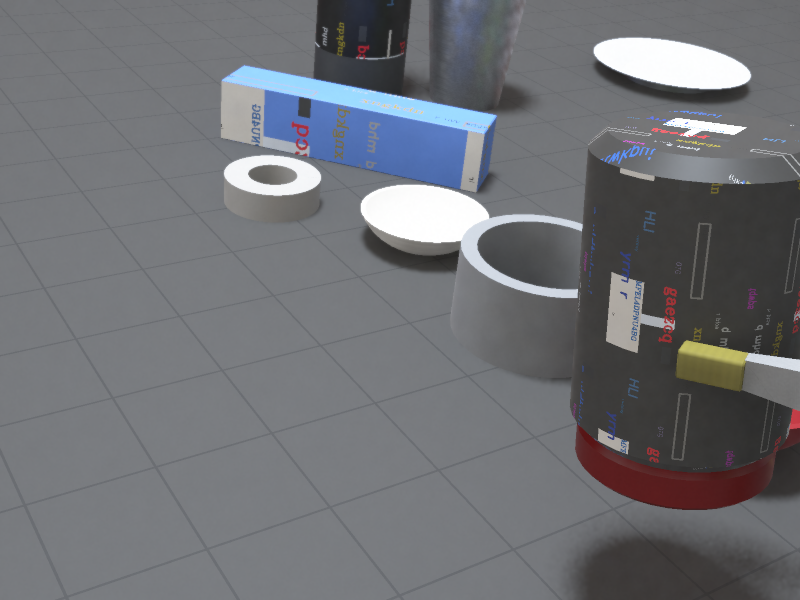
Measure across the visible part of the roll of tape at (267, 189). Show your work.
Real size ~ 6.0 cm
Endpoints: (224, 189), (319, 189)
Size in pixels = 319 - 224 = 95 px
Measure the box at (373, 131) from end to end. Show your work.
Real size ~ 19.8 cm
Endpoints: (221, 101), (490, 155)
Size in pixels = sqrt((490 - 221)**2 + (155 - 101)**2) = 274 px
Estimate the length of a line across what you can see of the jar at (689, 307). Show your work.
Real size ~ 13.7 cm
Endpoints: (675, 508), (703, 111)
Size in pixels = sqrt((703 - 675)**2 + (508 - 111)**2) = 398 px
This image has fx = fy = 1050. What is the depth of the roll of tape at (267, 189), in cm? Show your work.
Distance = focal length * real size / size in pixels = 1050 * 6.0 / 95 = 66.3 cm
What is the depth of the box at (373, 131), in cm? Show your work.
Distance = focal length * real size / size in pixels = 1050 * 19.8 / 274 = 75.9 cm
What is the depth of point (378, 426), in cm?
49.3
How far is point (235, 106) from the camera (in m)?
0.757
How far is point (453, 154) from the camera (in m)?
0.723
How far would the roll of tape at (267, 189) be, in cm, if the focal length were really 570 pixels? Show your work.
Distance = focal length * real size / size in pixels = 570 * 6.0 / 95 = 36.0 cm
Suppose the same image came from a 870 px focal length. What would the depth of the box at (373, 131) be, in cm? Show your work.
Distance = focal length * real size / size in pixels = 870 * 19.8 / 274 = 62.9 cm
